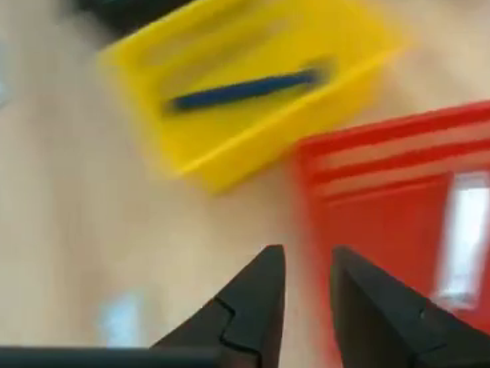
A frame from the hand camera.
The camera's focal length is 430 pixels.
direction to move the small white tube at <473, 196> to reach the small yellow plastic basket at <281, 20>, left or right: left
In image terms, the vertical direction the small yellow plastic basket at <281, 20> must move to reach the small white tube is down.
